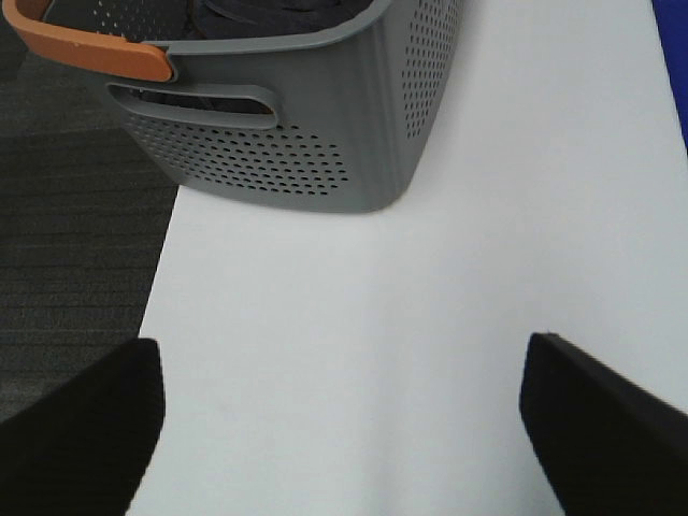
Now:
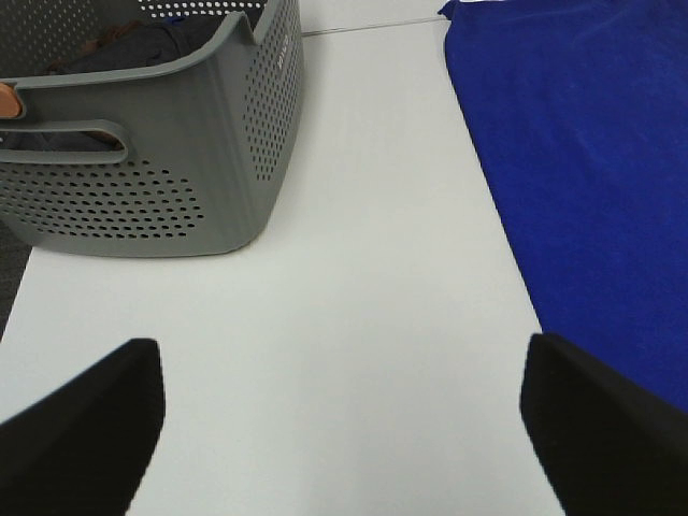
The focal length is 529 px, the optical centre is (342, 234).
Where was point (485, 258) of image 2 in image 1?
[673, 251]
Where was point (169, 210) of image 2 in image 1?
[314, 171]
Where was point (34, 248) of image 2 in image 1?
[181, 186]
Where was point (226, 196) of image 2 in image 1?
[374, 161]
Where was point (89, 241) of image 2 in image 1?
[234, 189]
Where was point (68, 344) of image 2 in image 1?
[214, 291]
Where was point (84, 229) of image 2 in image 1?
[229, 179]
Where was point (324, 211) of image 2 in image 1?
[476, 170]
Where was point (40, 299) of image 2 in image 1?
[188, 240]
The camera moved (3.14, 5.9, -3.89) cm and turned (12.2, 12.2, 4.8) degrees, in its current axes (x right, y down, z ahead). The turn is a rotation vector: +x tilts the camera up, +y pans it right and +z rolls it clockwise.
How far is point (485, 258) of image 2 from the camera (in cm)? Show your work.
Same point in image 1: (673, 251)
Lens distortion: small
Without the rotation = (673, 251) rotated by (-12.2, -12.2, -4.8) degrees = (543, 337)
Disparity in y = 337 - 258 = 79 px
Pixels from centre = 337 - 234 = 103 px
Depth = (focal length * move down - pixels from centre * move ahead) / disparity = (529 * 5.9 - 103 * (-3.89)) / 79 = (3121.1 - (-400.67)) / 79 = 3521.77 / 79 = 44.6 cm
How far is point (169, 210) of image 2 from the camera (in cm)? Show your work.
Same point in image 1: (314, 171)
Lens distortion: small
Without the rotation = (314, 171) rotated by (-12.2, -12.2, -4.8) degrees = (197, 292)
Disparity in y = 292 - 210 = 82 px
Pixels from centre = 292 - 234 = 58 px
Depth = (focal length * move down - pixels from centre * move ahead) / disparity = (529 * 5.9 - 58 * (-3.89)) / 82 = (3121.1 - (-225.62)) / 82 = 3346.72 / 82 = 40.8 cm
